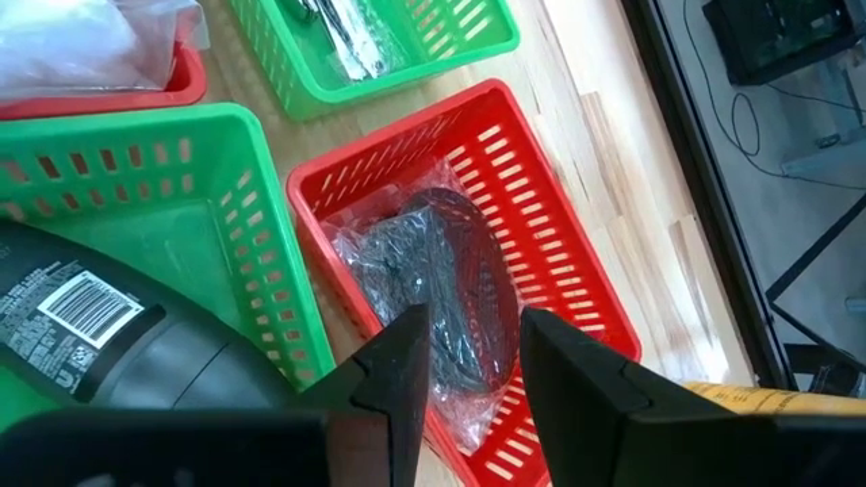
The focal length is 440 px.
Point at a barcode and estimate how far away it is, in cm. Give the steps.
Position in the image: (88, 306)
Opposite edges: (61, 288), (121, 328)
Apparent size = √((121 - 61)² + (328 - 288)²) = 72 px
True size ≈ 2.2 cm
Depth = focal length × true size / apparent size = 440 × 2.2 / 72 = 13.4 cm
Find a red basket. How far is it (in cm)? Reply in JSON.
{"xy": [470, 130], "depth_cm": 21.4}
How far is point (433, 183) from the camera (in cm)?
22.6
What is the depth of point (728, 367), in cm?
35.7
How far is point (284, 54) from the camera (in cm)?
15.1
